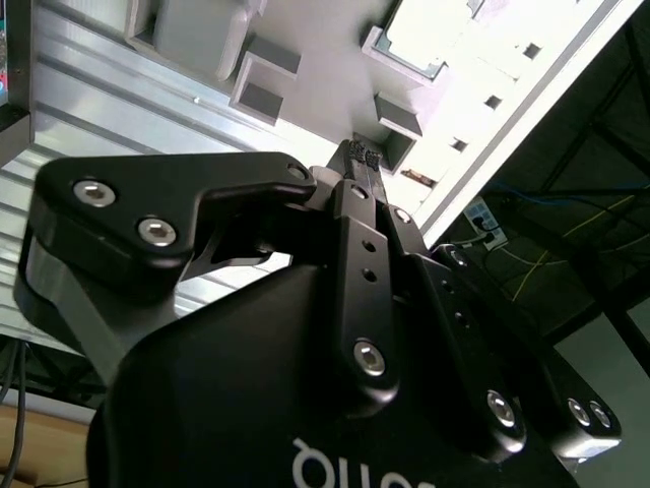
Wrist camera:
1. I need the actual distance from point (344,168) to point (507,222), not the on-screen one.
132.2 centimetres
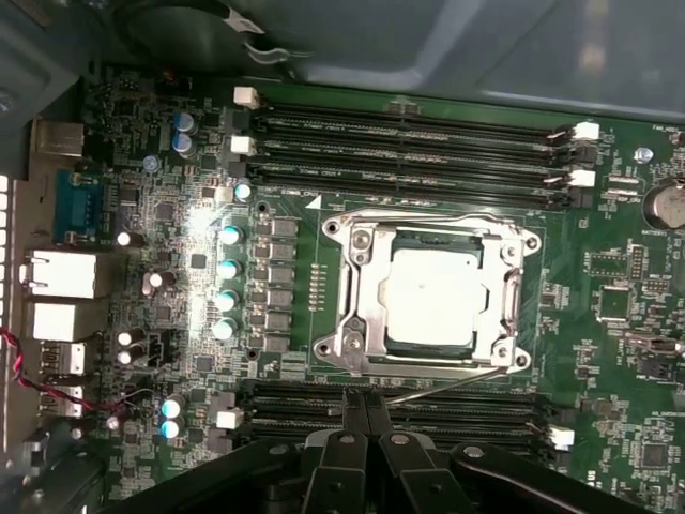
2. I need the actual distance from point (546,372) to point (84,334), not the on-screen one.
20.9 centimetres
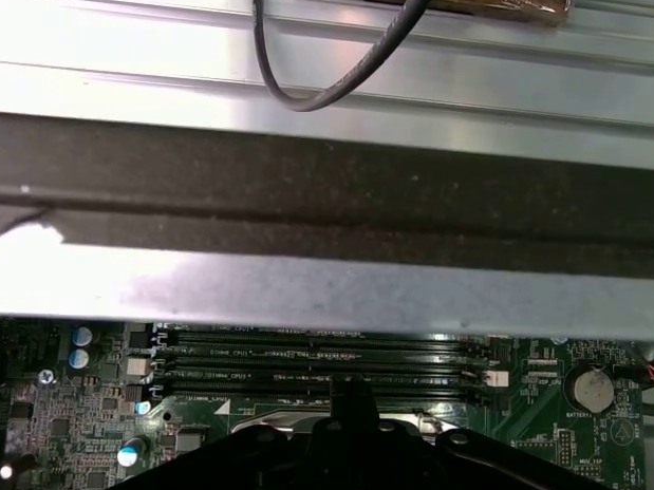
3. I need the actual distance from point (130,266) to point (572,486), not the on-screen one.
9.4 centimetres
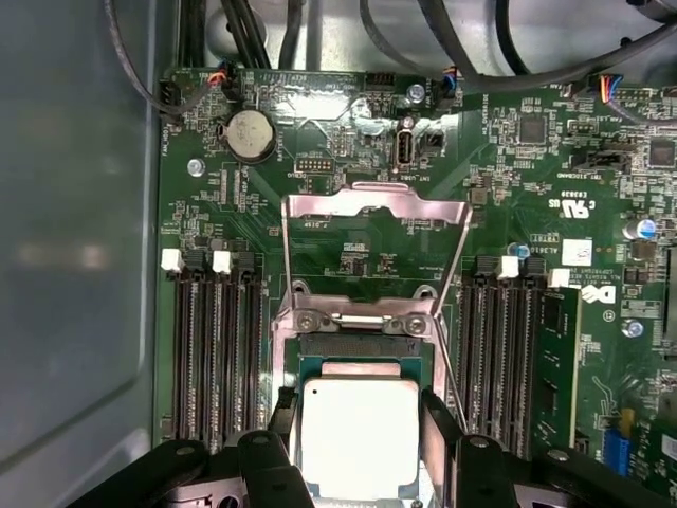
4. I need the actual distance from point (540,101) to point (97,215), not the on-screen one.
18.7 centimetres
